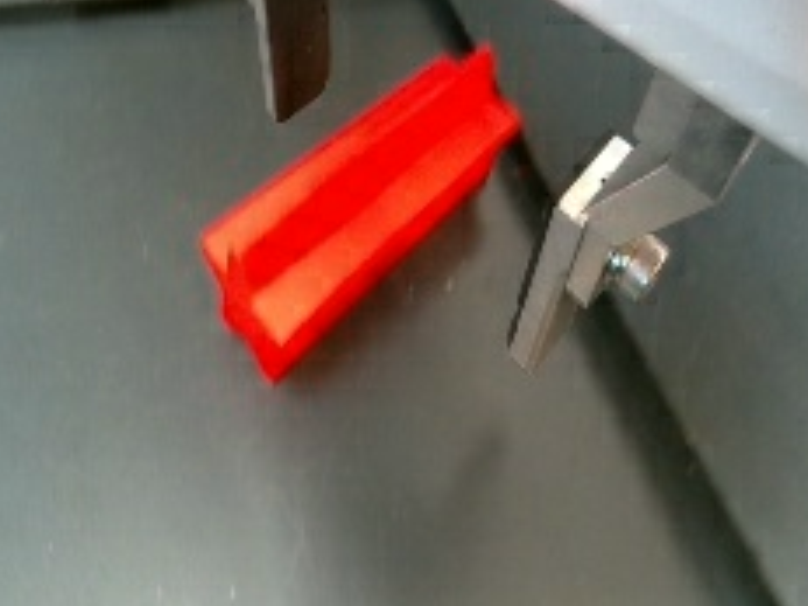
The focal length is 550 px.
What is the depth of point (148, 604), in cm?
12.3
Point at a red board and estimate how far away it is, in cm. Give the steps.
Location: (299, 253)
Edges: (227, 319), (491, 64)
Size in the image = √((491 - 227)² + (319 - 64)²) = 367 px
True size ≈ 10.3 cm
Distance = focal length × true size / size in the image = 550 × 10.3 / 367 = 15.4 cm
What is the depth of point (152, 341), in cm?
15.5
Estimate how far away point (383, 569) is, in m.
0.13
